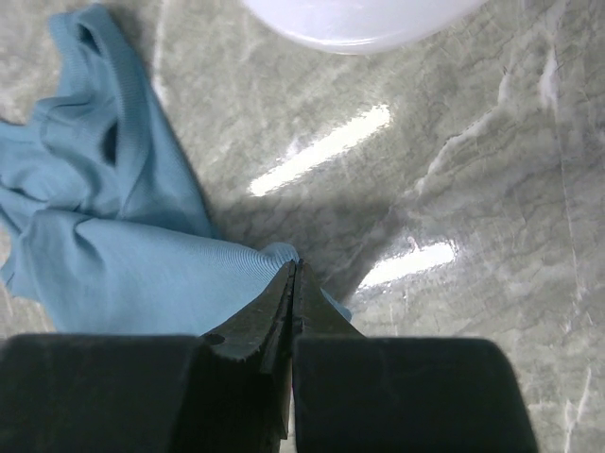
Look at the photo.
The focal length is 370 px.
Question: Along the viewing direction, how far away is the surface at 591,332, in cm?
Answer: 16.8 centimetres

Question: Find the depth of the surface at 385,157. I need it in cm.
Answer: 18.6 centimetres

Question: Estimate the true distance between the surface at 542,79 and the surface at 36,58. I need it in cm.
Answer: 34.3 centimetres

